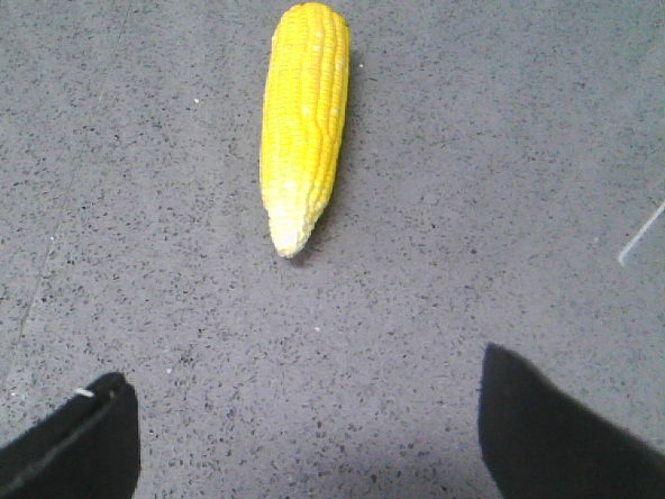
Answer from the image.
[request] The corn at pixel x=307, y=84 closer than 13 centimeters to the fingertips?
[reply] no
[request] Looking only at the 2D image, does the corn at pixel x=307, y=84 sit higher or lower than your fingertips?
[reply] higher
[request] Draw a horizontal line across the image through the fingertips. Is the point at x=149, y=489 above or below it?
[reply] below
